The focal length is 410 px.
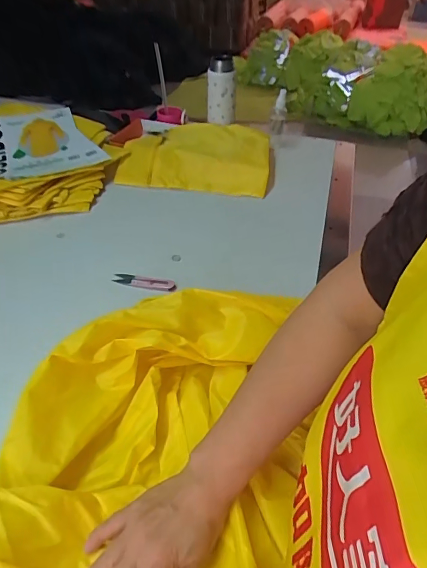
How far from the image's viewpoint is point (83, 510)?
38.4 centimetres

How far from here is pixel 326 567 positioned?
0.231 metres

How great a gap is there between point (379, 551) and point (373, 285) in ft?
0.581

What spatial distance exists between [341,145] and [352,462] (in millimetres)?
952

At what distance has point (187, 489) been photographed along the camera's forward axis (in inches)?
14.23

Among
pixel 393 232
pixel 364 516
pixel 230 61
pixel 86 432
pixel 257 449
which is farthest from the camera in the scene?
pixel 230 61

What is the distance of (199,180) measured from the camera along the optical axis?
2.831 feet

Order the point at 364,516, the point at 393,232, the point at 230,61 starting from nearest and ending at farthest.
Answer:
the point at 364,516 → the point at 393,232 → the point at 230,61

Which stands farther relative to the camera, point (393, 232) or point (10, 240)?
point (10, 240)

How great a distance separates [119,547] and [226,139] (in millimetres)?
857

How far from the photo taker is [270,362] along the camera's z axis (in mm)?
375

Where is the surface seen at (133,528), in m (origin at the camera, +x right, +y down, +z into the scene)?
(-0.070, 0.212, 0.352)

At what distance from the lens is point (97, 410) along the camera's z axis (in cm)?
45.1

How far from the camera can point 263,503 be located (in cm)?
38.7

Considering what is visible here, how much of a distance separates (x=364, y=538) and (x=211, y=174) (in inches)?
29.89

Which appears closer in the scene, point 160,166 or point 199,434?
point 199,434

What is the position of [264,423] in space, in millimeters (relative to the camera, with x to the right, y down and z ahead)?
(46, 125, 366)

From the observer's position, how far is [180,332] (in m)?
0.485

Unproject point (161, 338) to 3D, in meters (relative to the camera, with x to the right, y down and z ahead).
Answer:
(-0.059, 0.062, 0.460)

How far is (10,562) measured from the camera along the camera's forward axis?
341mm

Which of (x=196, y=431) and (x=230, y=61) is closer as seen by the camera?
(x=196, y=431)

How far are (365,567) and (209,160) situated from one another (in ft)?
2.658

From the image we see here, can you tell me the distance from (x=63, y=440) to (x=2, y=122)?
82.7 centimetres
